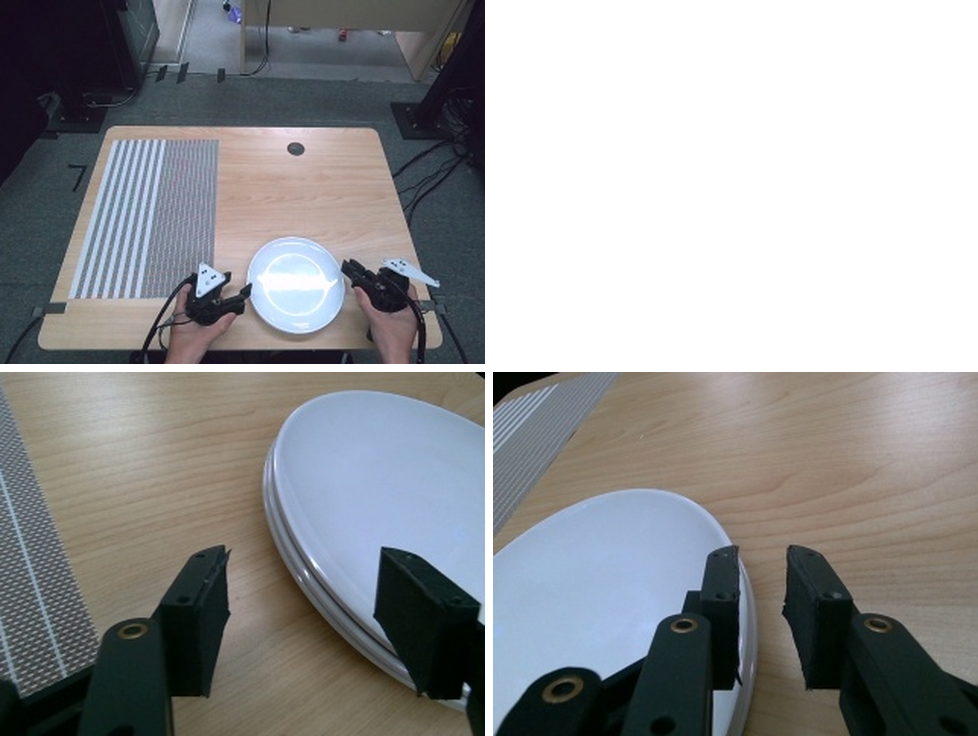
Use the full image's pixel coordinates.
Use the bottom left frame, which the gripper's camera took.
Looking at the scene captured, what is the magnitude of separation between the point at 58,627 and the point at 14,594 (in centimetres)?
2.1

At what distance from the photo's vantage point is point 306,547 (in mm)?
131

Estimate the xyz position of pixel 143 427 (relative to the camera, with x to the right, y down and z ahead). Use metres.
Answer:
(-0.056, -0.072, 0.194)

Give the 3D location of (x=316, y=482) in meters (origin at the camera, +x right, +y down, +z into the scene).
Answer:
(0.040, -0.039, 0.175)

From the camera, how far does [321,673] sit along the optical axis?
0.131 m

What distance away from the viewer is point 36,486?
0.514 ft

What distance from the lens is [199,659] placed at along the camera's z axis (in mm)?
74

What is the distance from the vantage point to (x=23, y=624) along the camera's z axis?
121 mm

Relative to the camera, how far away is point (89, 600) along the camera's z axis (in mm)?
131

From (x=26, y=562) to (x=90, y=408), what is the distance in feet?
0.340

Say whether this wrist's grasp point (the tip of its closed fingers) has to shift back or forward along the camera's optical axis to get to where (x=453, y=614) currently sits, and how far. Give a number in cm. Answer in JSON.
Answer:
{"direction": "back", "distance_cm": 5.0}

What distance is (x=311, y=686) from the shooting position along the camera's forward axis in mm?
127

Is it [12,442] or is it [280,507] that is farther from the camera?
[12,442]

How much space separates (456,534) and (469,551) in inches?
0.47

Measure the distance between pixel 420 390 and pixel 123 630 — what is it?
355 mm

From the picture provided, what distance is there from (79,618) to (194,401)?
15.7cm

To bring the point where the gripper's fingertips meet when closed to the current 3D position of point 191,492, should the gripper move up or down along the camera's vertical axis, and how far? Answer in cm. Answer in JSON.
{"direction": "up", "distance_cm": 3.9}

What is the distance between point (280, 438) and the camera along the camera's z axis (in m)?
0.167

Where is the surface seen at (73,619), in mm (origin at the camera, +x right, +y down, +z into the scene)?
(-61, 24, 125)

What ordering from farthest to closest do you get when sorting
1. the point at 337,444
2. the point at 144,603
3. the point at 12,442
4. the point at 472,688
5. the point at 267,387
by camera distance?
the point at 267,387, the point at 337,444, the point at 12,442, the point at 144,603, the point at 472,688

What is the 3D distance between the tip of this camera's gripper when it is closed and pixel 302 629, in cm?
3.8

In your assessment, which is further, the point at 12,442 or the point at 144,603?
the point at 12,442

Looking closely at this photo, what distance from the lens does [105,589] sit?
135 millimetres

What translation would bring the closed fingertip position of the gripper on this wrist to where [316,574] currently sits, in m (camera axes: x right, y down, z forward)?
(0.008, 0.000, 0.015)

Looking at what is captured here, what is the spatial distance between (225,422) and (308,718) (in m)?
0.176

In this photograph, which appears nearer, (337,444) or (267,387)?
(337,444)

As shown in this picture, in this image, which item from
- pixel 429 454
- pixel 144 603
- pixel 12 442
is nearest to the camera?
pixel 144 603
